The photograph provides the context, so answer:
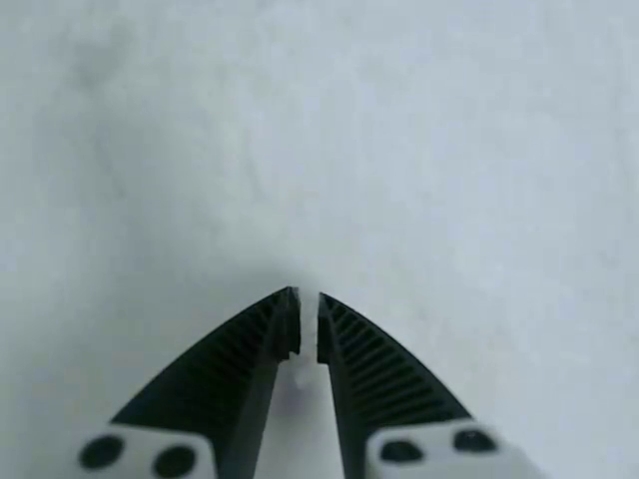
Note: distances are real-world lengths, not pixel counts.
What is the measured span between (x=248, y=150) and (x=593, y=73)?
108mm

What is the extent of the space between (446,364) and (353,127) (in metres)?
0.077

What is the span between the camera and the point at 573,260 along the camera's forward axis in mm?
130

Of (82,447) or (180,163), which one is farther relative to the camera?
(180,163)

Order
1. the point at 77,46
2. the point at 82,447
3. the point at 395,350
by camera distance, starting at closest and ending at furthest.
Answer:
the point at 82,447, the point at 395,350, the point at 77,46

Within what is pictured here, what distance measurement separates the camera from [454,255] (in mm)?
134

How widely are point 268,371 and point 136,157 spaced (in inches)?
3.42

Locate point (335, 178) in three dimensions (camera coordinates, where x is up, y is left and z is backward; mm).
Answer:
(19, -2, -140)

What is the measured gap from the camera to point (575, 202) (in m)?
0.132

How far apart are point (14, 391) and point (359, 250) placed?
119 millimetres

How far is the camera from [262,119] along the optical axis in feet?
0.474

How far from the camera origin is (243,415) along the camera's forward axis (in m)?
0.086

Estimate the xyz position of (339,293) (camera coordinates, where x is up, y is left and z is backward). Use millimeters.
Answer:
(-16, -3, -136)

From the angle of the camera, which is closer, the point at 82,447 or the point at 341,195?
the point at 82,447

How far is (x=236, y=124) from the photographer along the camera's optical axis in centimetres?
14.5

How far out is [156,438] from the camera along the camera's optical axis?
0.075 meters

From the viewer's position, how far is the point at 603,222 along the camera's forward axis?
0.130 m

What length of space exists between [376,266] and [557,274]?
0.170ft

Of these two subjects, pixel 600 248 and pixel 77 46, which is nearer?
pixel 600 248

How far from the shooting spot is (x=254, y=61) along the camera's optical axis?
0.147 metres

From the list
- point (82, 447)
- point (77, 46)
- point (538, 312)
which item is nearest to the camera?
point (82, 447)

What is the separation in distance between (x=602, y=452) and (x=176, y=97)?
16.6 cm

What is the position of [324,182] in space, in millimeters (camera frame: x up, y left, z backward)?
(18, 1, -140)
